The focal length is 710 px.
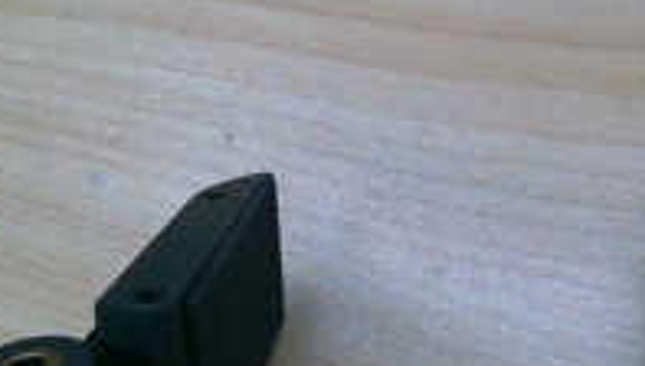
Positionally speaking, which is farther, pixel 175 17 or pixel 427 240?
pixel 175 17

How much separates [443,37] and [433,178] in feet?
0.10

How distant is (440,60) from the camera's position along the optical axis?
0.423 ft

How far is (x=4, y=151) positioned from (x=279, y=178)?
0.05m

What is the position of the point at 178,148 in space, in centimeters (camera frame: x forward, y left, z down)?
(12.6, 2.4, -0.6)

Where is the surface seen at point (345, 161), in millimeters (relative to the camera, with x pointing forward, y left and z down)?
(121, -4, -4)

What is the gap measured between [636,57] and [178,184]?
0.276 ft

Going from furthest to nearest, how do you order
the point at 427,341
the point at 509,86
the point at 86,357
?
the point at 509,86, the point at 427,341, the point at 86,357

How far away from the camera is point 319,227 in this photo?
115 millimetres

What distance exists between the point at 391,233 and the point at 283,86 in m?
0.04

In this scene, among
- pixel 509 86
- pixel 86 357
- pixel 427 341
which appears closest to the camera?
pixel 86 357

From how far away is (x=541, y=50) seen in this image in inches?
5.01

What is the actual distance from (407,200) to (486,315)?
0.91 inches

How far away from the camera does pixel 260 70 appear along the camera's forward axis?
133 mm

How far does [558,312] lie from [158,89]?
3.13 inches

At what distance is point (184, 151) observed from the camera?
12.6cm

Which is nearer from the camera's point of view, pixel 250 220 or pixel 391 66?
pixel 250 220

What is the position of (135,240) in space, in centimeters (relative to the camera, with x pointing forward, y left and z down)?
(11.8, 2.9, 0.9)

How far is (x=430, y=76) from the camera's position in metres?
0.13

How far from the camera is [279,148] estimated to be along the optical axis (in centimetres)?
12.4

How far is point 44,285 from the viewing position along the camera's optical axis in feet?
0.38

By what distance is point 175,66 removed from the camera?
13.6 cm

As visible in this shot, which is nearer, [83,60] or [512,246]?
[512,246]
